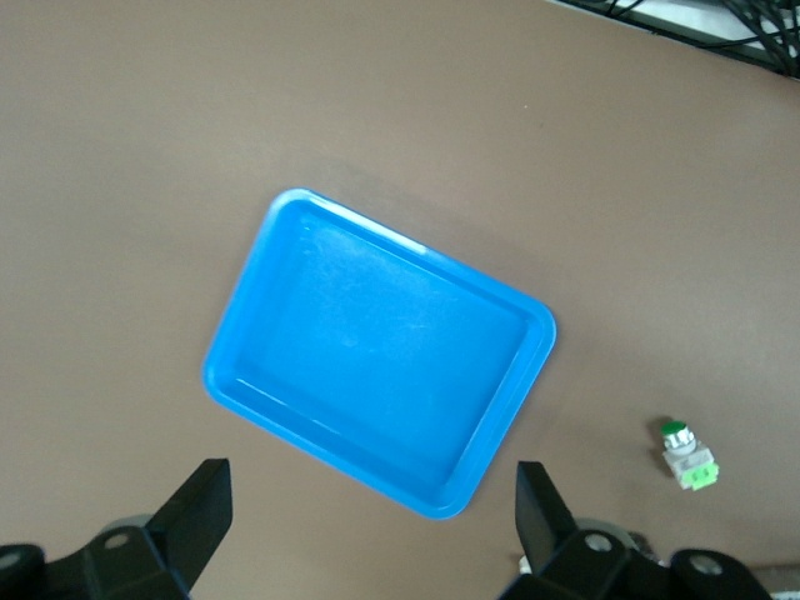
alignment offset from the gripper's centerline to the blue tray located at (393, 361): 0.3 cm to the left, 3.5 cm down
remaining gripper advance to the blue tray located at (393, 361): 38.0 cm
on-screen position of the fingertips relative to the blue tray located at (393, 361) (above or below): below
